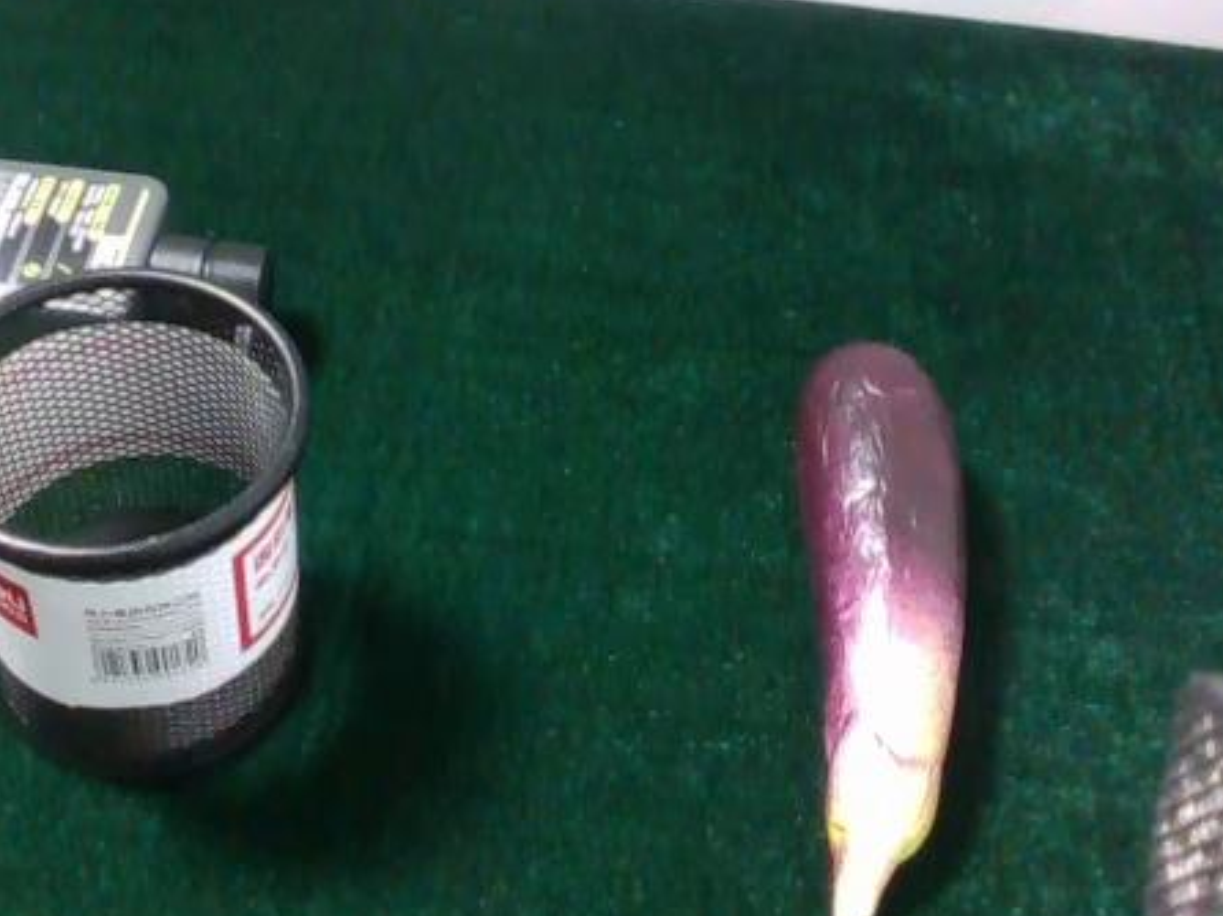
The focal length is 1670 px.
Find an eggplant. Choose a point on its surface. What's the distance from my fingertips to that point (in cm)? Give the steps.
Where the fingertips would meet: pixel (517, 799), depth ≈ 12.0 cm
Eggplant: pixel (887, 577), depth ≈ 43.0 cm
Ahead = object depth - fingertip depth = 43.0 - 12.0 = 31.0 cm
Right of the fingertips ≈ 10.1 cm
Down from the fingertips ≈ 2.0 cm
Distance = √(ahead² + right² + down²) = √(31.0² + 10.1² + 2.0²) = 32.7 cm
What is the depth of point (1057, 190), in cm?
59.7
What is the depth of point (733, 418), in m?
0.513
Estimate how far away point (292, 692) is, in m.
0.438
